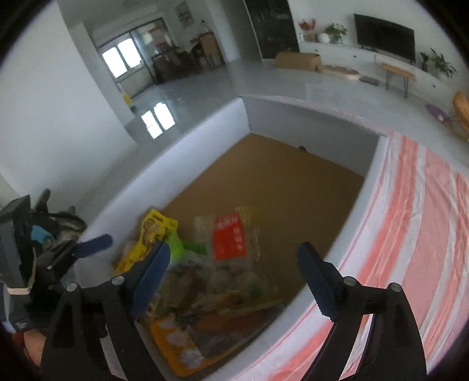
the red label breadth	28 mm
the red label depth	159 mm
